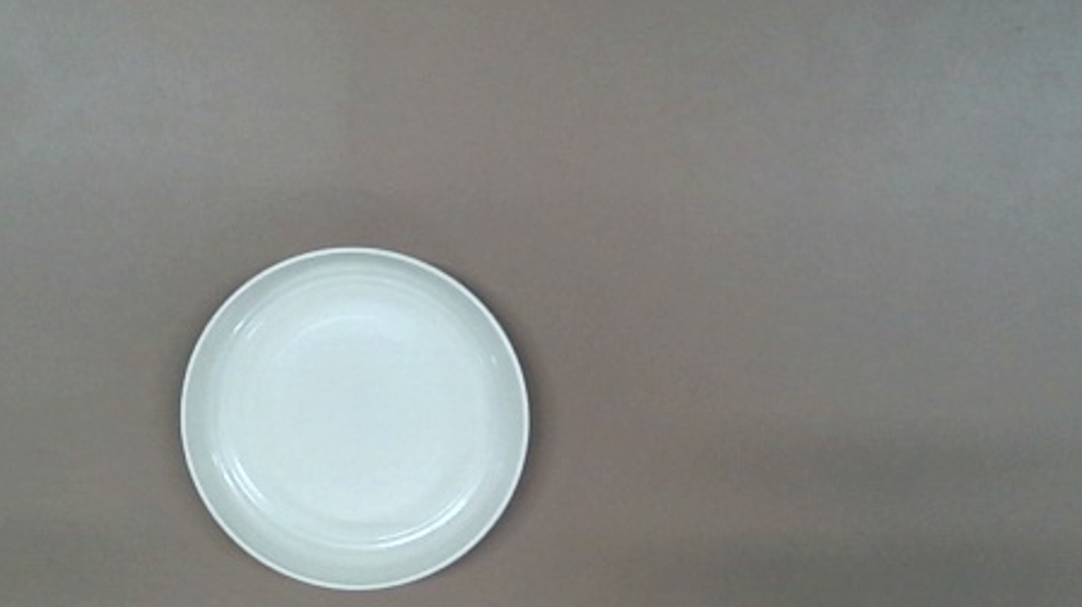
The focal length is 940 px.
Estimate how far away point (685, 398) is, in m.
0.55
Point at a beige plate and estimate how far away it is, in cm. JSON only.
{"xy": [355, 417], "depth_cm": 55.2}
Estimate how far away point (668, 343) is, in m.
0.55
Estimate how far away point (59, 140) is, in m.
0.54
